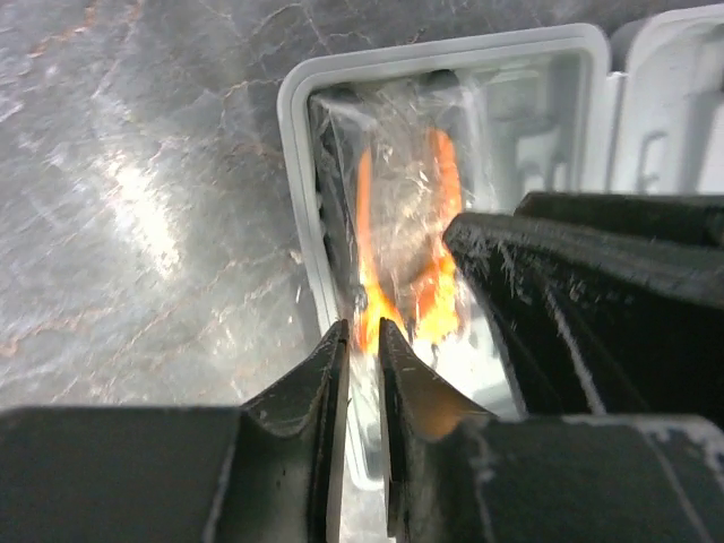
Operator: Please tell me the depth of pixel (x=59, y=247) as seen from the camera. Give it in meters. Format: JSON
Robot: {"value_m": 0.158}
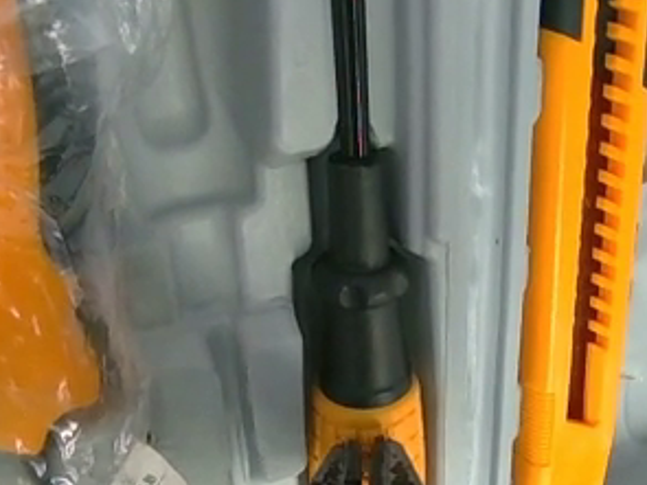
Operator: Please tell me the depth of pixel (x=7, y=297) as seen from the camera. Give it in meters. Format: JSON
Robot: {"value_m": 0.109}
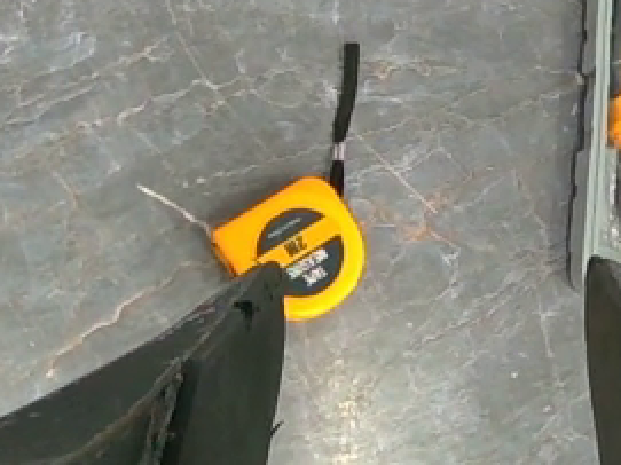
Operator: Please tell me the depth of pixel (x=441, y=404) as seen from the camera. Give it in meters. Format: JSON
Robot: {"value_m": 0.446}
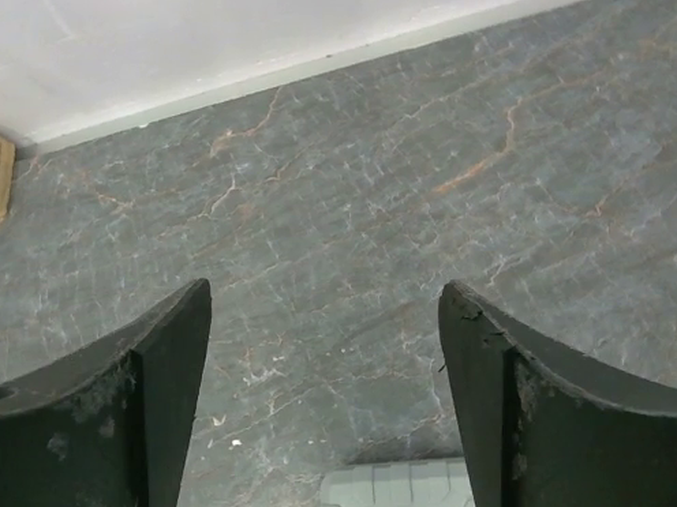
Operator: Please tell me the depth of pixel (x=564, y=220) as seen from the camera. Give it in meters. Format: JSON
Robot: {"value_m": 0.448}
